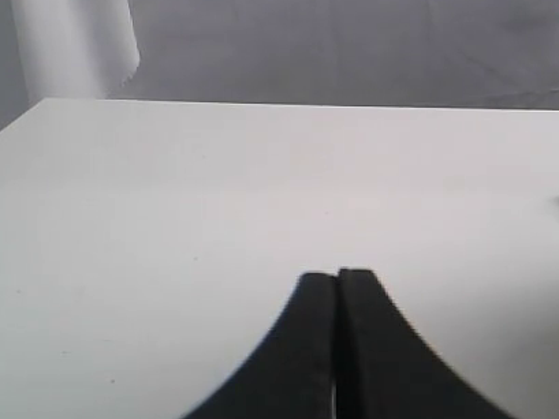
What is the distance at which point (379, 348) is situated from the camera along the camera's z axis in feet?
0.290

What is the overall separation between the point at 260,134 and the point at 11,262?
248mm

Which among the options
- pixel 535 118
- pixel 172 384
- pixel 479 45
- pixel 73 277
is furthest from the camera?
pixel 479 45

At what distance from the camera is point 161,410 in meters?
0.361

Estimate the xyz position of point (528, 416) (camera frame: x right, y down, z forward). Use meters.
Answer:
(0.125, 0.104, 0.337)

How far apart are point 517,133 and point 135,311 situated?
14.72 inches

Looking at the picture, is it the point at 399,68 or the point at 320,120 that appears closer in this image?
the point at 320,120

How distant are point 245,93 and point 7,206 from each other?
485mm

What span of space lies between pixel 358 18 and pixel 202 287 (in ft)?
1.900

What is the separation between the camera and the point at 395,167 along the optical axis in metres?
0.560

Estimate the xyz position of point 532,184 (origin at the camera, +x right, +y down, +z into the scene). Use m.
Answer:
(0.199, -0.019, 0.518)

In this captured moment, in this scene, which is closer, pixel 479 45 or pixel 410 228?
pixel 410 228

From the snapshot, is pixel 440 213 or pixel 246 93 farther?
pixel 246 93

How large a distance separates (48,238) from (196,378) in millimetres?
191

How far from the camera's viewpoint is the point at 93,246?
493mm

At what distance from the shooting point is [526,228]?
0.469 m

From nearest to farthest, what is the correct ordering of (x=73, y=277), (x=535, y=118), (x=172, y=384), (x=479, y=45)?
(x=172, y=384) → (x=73, y=277) → (x=535, y=118) → (x=479, y=45)

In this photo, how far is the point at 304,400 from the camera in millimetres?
76

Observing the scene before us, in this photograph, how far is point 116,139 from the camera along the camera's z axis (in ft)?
2.113

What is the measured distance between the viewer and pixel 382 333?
92 millimetres

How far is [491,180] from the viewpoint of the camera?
53.0cm

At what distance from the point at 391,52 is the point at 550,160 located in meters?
0.417

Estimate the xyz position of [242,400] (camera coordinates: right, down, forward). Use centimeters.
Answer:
(-0.4, 2.1, 7.6)
